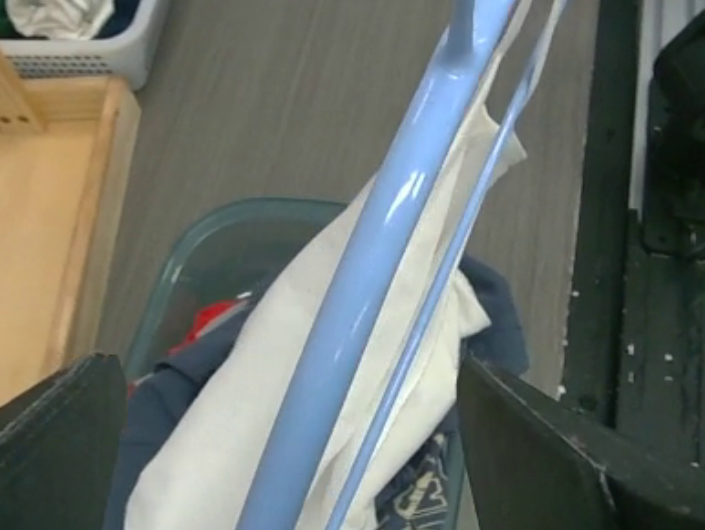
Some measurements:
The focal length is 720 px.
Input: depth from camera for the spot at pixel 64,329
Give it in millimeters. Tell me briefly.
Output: The spot at pixel 64,329 is at a depth of 565 mm.
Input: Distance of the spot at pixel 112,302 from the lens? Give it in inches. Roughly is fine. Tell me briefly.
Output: Along the camera's viewing axis, the spot at pixel 112,302 is 25 in out.
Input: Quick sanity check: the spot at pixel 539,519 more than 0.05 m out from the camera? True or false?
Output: True
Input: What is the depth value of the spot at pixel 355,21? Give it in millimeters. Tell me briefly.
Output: From where the picture was taken, the spot at pixel 355,21 is about 776 mm away.
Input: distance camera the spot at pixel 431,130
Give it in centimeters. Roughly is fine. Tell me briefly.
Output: The depth of the spot at pixel 431,130 is 15 cm.
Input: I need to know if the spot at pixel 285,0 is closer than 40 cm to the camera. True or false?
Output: False
